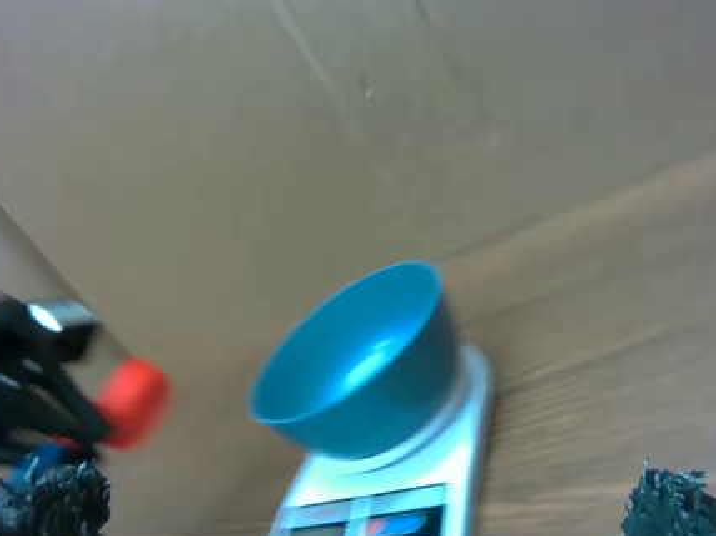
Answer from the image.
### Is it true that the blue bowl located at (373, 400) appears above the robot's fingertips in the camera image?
yes

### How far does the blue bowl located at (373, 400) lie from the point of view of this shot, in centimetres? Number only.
33.0

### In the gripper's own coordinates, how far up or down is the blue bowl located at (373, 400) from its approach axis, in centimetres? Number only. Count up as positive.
-12.3

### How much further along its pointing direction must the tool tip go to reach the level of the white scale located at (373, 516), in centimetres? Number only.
18.8

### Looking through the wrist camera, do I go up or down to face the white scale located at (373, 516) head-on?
down

